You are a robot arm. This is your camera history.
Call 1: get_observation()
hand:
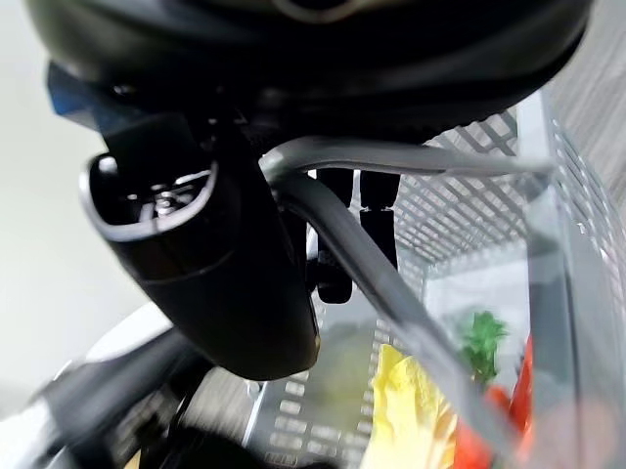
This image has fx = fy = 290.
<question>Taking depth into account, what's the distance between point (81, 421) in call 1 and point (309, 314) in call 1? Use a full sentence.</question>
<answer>The distance separating point (81, 421) in call 1 and point (309, 314) in call 1 is roughly 11.2 cm.</answer>
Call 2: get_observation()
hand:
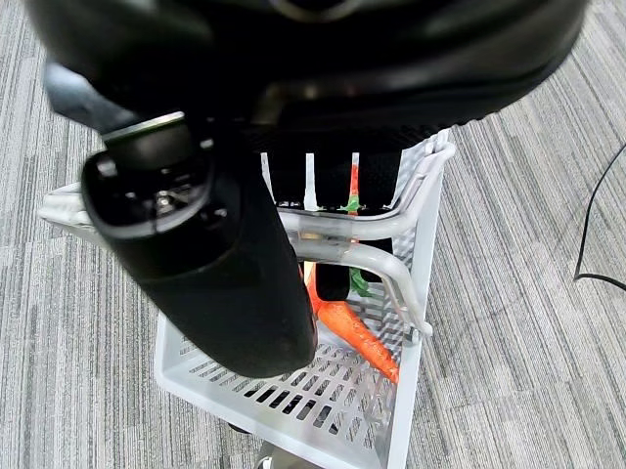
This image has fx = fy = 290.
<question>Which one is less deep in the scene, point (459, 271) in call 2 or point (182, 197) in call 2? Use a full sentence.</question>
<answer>Comparing point (459, 271) in call 2 with point (182, 197) in call 2, the nearer to the camera is point (182, 197) in call 2.</answer>
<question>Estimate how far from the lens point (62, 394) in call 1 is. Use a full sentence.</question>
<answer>Point (62, 394) in call 1 is at a depth of 12.3 cm.</answer>
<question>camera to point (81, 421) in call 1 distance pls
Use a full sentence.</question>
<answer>The depth of point (81, 421) in call 1 is 11.8 cm.</answer>
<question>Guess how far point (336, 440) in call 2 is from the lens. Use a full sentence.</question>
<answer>Point (336, 440) in call 2 lies at roughly 28.2 cm from the camera.</answer>
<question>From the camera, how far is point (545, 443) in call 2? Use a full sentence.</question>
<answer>The image puts point (545, 443) in call 2 at a depth of 54.1 cm.</answer>
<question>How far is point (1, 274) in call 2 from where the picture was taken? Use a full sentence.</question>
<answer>The depth at point (1, 274) in call 2 is 68.1 cm.</answer>
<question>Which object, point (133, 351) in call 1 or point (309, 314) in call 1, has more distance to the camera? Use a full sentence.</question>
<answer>Depth comparison of point (133, 351) in call 1 and point (309, 314) in call 1: the farther is point (133, 351) in call 1.</answer>
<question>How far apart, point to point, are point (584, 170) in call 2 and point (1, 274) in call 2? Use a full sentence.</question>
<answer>From point (584, 170) in call 2 to point (1, 274) in call 2 it is 142.6 cm.</answer>
